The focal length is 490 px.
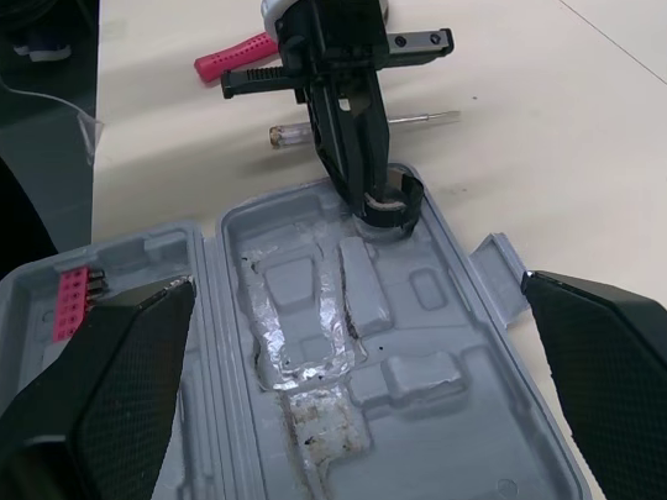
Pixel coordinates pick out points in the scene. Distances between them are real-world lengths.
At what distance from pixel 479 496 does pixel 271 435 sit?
0.086 metres

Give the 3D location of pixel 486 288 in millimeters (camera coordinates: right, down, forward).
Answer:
(71, 18, 231)

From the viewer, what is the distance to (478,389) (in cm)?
20.9

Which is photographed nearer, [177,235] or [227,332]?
[227,332]

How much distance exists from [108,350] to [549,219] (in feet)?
0.838

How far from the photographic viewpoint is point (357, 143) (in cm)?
24.5

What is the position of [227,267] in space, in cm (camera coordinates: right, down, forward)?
(-5.8, 0.9, 26.1)

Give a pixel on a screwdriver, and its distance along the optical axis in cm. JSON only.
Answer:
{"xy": [294, 135], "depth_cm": 32.9}

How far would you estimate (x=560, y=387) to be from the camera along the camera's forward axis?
0.092m

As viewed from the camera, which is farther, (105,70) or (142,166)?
(105,70)

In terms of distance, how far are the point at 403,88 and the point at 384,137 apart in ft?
0.414

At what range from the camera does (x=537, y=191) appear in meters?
0.283

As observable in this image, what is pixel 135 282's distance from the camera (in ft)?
0.887

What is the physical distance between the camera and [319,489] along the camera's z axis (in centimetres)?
19.4

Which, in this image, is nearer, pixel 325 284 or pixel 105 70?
pixel 325 284

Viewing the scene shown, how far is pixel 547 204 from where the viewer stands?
27.6 cm

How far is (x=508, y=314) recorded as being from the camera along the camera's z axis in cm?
21.9

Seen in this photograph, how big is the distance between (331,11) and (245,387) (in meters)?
0.177
